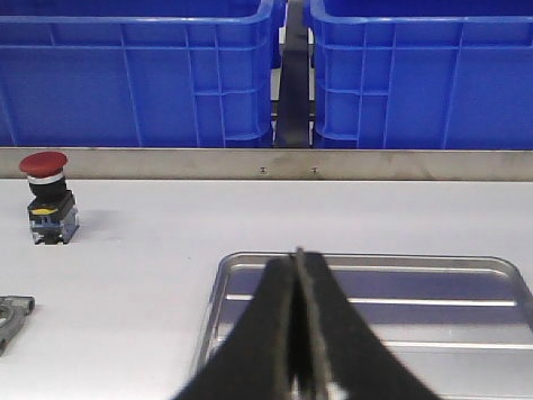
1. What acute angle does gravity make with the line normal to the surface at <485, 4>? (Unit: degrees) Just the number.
83
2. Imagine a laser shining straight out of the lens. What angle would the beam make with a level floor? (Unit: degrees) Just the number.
29
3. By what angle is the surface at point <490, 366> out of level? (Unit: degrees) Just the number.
1
